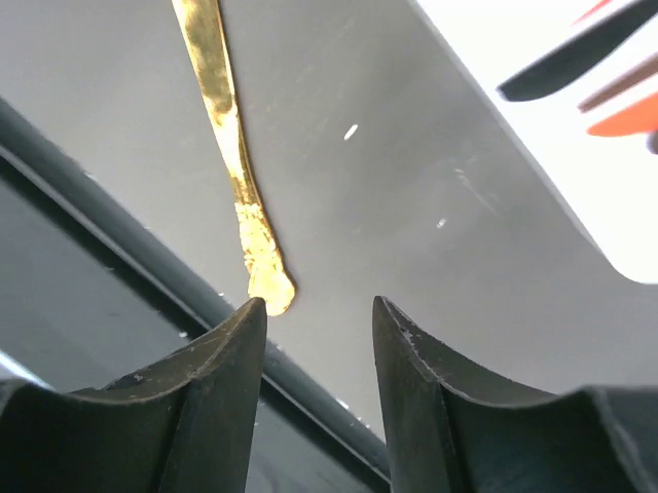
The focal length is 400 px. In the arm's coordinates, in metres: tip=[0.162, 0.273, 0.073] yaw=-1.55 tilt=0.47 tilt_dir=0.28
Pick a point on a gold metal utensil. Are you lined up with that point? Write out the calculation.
Gold metal utensil: pixel (199, 17)
Going straight down, the gripper lands at: (336, 238)
Error right in the picture ≈ -0.060 m
Error up in the picture ≈ 0.099 m
Picture right, in the arm's axes = (cos(yaw), sin(yaw)) = (cos(-1.55), sin(-1.55)) = (0.021, -1.000)
Picture up, in the arm's axes = (-sin(yaw), cos(yaw)) = (1.000, 0.021)
Move = error right × picture right + error up × picture up = -0.060 × (0.021, -1.000) + 0.099 × (1.000, 0.021) = (0.098, 0.062) m
Goal = tip + move = (0.162, 0.273) + (0.098, 0.062) = (0.260, 0.335) m
Length of the move = √(0.098² + 0.062²) = 0.116 m
Lined up (within 0.02 m)? 0.116 ≥ 0.02, so no
